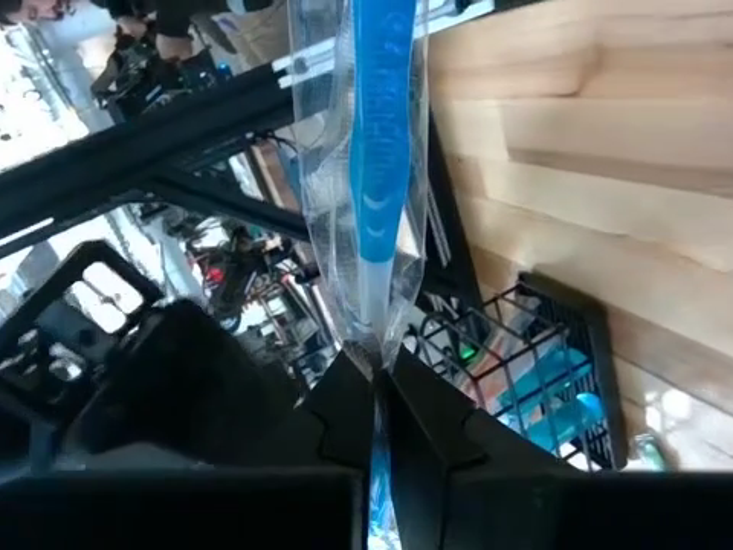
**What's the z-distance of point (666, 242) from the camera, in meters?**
Roughly 0.261 meters

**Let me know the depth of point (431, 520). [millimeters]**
Roughly 69 millimeters

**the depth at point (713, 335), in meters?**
Roughly 0.262 meters

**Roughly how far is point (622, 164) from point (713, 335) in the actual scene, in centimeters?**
Roughly 10.0 centimeters

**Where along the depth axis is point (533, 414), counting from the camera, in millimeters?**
Roughly 348 millimeters

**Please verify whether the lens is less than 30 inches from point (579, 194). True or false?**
True

